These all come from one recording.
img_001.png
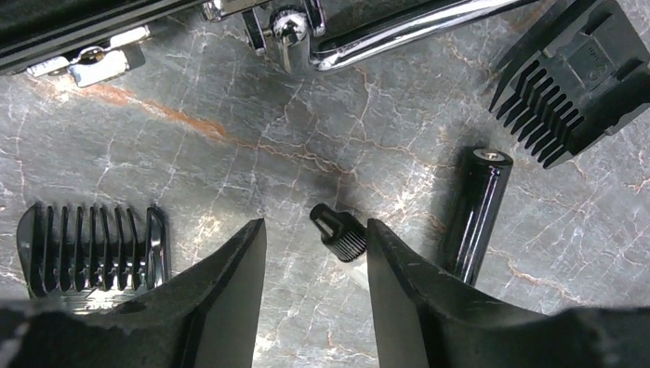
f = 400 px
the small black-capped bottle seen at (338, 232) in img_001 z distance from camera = 15.6 cm
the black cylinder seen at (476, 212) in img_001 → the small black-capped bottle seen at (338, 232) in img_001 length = 5.4 cm
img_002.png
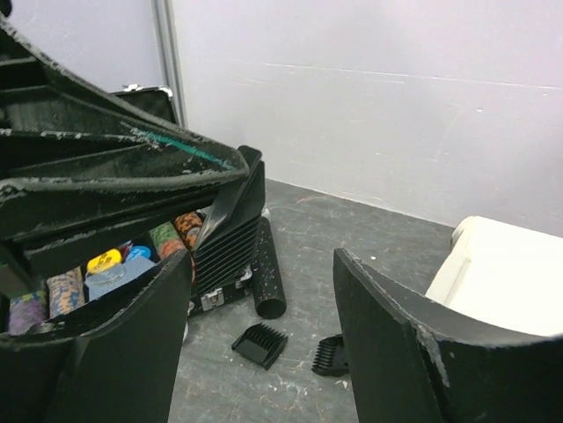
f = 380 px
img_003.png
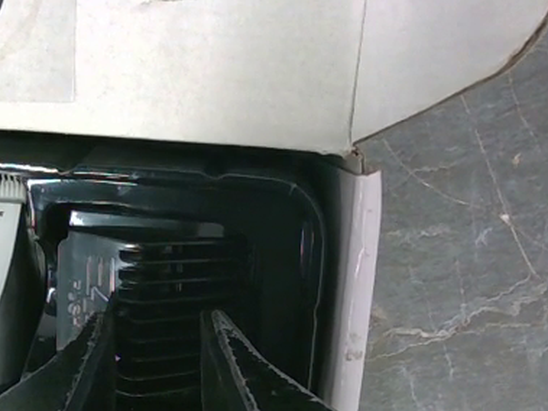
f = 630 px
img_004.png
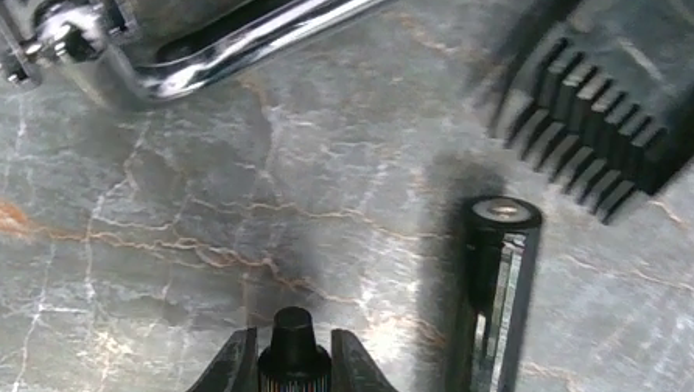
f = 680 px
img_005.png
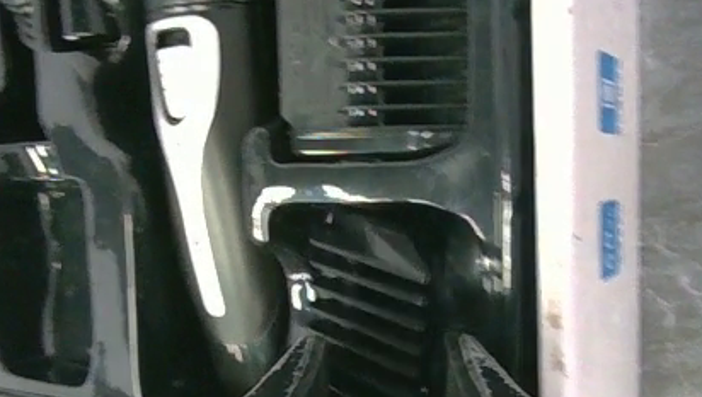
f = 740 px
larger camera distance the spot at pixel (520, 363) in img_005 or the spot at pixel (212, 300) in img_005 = the spot at pixel (212, 300) in img_005
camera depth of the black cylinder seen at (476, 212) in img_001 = 15.7 cm
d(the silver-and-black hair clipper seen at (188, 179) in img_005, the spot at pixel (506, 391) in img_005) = 11.1 cm
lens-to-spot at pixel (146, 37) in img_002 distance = 75.5 cm
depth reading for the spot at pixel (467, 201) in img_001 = 15.8 cm
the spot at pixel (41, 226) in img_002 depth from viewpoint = 10.8 cm
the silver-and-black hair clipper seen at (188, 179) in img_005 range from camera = 19.0 cm
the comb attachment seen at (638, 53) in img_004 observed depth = 13.9 cm
